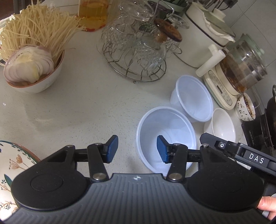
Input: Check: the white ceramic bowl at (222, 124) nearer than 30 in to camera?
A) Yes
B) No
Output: A
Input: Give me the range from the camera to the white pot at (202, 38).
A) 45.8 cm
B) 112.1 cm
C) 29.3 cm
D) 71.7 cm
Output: C
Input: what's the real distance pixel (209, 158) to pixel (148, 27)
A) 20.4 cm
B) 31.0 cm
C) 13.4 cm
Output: A
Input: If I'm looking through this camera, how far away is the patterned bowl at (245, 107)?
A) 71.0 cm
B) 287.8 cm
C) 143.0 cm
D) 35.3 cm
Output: D
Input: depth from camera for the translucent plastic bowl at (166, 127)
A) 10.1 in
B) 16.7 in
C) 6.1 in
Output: A
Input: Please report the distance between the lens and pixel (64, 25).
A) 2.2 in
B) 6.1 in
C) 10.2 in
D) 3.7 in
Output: B
